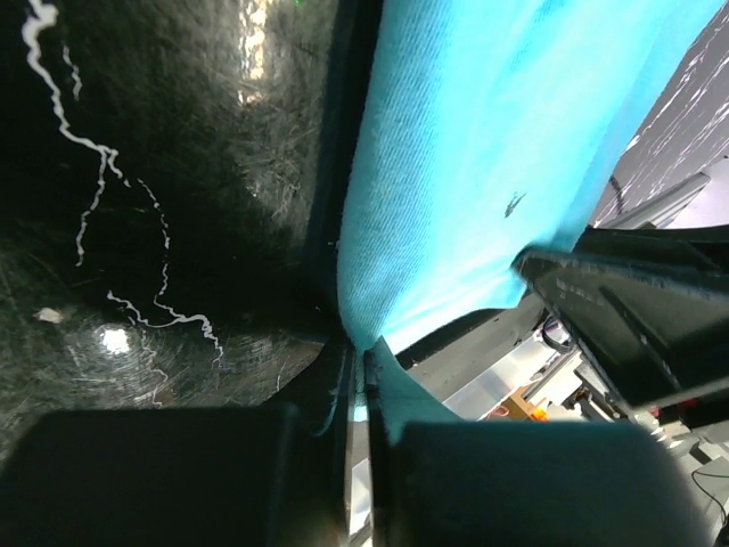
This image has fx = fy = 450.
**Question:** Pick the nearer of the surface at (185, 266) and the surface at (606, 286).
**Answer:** surface at (185, 266)

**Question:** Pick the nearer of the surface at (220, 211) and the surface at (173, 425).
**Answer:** surface at (173, 425)

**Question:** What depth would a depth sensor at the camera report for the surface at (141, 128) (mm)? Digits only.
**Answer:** 60

